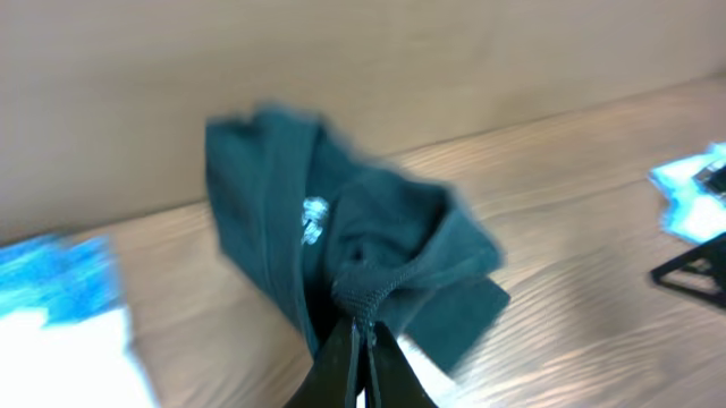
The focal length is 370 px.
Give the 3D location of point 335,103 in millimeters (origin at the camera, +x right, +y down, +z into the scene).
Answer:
(-37, -127, 462)

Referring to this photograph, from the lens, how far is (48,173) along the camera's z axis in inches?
15.46

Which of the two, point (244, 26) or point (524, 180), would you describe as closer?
point (244, 26)

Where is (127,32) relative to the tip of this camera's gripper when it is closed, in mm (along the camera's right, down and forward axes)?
(-189, -172, 198)

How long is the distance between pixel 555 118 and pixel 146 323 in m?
0.737

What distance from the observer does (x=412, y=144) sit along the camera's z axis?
23.87 inches

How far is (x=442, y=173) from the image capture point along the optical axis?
23.61 inches

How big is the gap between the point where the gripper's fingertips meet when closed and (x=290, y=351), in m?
0.398

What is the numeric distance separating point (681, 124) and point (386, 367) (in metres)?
0.936

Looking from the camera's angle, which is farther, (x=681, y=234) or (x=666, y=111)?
(x=666, y=111)

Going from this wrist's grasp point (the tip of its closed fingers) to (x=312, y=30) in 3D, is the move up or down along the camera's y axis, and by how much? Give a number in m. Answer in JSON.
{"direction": "up", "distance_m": 0.203}

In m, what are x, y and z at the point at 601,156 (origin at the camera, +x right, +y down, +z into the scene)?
(0.430, -0.087, 0.663)

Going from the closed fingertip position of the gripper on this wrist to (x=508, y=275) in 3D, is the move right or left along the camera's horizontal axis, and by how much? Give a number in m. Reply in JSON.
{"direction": "right", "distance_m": 0.211}

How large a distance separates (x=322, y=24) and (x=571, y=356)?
52.0 cm

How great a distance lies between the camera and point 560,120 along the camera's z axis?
0.689 meters

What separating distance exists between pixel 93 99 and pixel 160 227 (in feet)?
0.685

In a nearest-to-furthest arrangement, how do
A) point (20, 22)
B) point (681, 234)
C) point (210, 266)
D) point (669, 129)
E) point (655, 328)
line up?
point (20, 22)
point (210, 266)
point (655, 328)
point (681, 234)
point (669, 129)

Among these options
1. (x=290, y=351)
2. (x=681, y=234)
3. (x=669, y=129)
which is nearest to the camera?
(x=290, y=351)

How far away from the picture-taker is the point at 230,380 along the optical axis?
43.1cm

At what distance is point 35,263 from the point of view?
1.459 feet

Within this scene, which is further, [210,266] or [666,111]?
[666,111]

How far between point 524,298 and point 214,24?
50.7cm

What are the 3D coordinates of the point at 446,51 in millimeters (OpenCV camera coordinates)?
(99, -187, 448)

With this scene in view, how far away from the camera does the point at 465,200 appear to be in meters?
0.584

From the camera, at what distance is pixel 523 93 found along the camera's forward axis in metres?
0.594

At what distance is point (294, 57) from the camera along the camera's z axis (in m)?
0.376

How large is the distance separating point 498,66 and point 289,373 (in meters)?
0.488
